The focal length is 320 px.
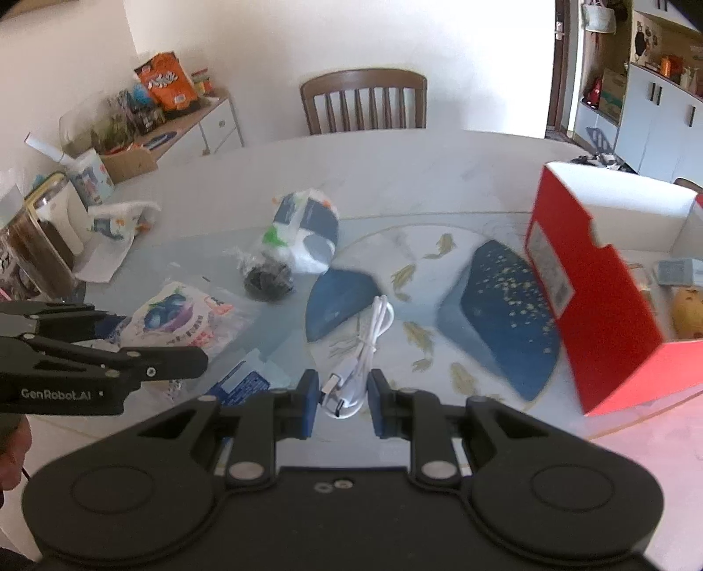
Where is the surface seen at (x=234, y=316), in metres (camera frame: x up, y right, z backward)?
(-0.010, -0.068, -0.198)

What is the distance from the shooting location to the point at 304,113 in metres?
1.121

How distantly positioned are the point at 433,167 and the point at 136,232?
48.7cm

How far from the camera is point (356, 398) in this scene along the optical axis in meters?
0.135

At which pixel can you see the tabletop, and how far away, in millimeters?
(396,176), 456 millimeters

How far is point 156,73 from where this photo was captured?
756 mm

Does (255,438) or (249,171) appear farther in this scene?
(249,171)

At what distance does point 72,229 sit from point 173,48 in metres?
0.957

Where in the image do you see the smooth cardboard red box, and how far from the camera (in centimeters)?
[602,308], 18.5 centimeters

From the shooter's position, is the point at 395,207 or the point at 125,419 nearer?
the point at 125,419

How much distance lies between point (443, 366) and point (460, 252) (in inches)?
5.55

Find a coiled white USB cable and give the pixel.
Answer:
[365, 347]

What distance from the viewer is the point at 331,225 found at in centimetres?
35.5

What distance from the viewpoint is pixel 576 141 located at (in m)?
2.148

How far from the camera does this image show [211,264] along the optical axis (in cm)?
37.6

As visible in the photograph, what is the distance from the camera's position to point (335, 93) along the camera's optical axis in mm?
1037

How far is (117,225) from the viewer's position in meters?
0.398

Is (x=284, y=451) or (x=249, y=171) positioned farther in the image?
(x=249, y=171)

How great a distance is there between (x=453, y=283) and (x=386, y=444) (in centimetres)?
17.0

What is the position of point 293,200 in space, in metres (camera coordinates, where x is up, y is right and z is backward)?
(0.106, -0.053, -0.336)
